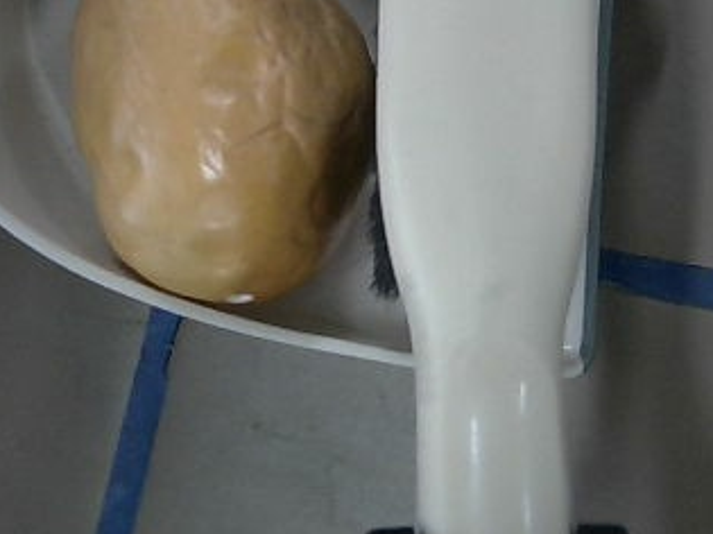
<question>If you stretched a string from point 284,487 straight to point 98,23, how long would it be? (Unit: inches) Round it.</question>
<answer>They're about 5 in apart.</answer>
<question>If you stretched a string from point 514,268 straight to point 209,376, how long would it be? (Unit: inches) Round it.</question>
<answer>They're about 6 in apart.</answer>
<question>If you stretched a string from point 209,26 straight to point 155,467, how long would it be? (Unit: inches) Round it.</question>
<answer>They're about 5 in apart.</answer>
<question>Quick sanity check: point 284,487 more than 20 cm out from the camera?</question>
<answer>Yes</answer>
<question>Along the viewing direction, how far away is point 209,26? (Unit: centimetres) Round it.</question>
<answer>Its depth is about 22 cm.</answer>
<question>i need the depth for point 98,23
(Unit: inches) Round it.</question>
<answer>Maybe 9 in.</answer>
